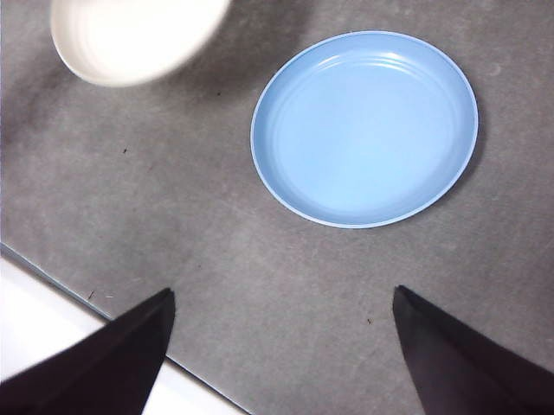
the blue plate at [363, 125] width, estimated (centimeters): 20.0
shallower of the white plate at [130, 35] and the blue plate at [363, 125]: blue plate
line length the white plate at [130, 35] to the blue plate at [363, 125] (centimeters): 28.4
